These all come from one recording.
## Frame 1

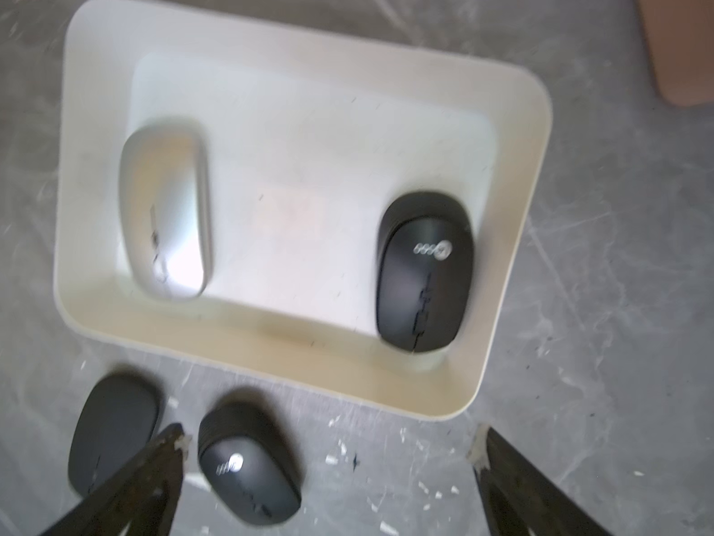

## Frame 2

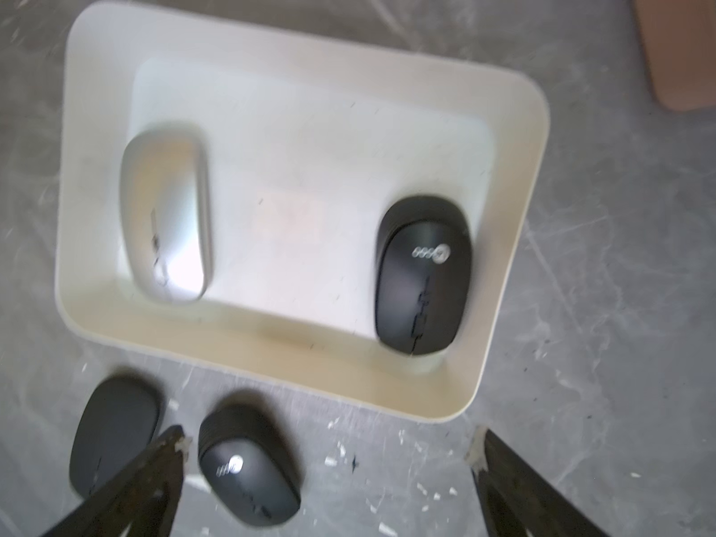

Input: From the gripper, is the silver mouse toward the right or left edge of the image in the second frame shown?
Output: left
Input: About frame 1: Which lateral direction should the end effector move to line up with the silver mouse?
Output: left
